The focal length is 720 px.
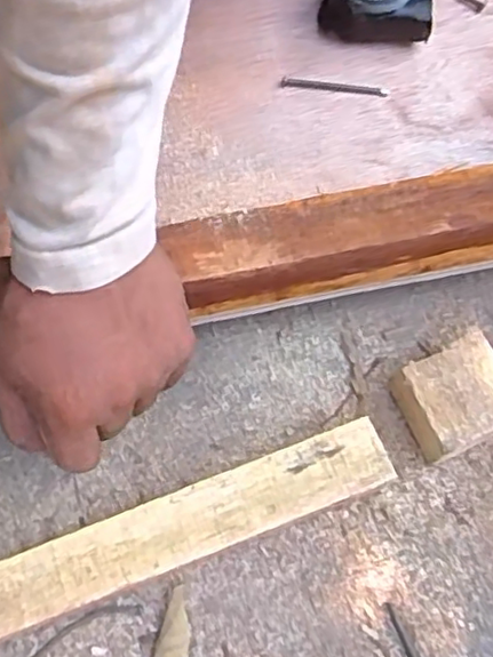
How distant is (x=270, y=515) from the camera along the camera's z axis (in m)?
0.387

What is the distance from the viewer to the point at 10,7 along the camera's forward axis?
0.811 feet

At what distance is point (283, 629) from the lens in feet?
1.379

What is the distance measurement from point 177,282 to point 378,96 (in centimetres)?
21.2

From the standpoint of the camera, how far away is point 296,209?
0.394 metres

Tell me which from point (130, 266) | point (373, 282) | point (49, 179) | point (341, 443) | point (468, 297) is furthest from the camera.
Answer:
point (468, 297)

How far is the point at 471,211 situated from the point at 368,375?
0.428 feet

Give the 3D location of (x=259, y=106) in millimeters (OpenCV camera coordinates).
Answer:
(9, -154, 492)

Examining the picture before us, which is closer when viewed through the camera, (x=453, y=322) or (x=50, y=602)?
(x=50, y=602)

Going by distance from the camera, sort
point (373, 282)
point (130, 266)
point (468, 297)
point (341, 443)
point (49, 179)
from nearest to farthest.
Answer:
point (49, 179) < point (130, 266) < point (341, 443) < point (373, 282) < point (468, 297)

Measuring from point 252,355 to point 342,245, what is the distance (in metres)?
0.121

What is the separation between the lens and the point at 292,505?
1.274 feet

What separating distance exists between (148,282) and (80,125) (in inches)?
3.80

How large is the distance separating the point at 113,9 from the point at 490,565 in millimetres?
360

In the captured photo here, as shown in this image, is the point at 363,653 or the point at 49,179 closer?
the point at 49,179

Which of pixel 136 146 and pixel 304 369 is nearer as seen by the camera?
pixel 136 146

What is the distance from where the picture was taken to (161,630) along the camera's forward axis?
41.9cm

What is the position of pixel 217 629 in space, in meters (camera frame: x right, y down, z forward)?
(-0.017, 0.174, 0.423)

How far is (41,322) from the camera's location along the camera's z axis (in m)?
0.333

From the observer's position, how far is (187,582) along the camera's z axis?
431mm

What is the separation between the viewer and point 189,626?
0.422m

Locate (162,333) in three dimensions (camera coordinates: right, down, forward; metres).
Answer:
(-0.041, 0.002, 0.355)

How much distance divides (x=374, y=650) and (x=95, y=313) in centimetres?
24.9
